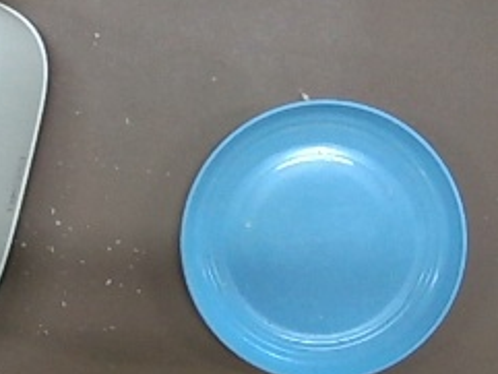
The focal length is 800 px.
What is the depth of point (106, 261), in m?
0.582
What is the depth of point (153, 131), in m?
0.577
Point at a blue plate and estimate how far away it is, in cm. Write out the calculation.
Pixel: (325, 217)
Edges: (182, 241), (465, 241)
Size in pixels = 465 − 182 = 283 px
Physical size ≈ 19.7 cm
Depth = focal length × physical size / size in pixels = 800 × 19.7 / 283 = 55.7 cm
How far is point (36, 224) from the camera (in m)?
0.580
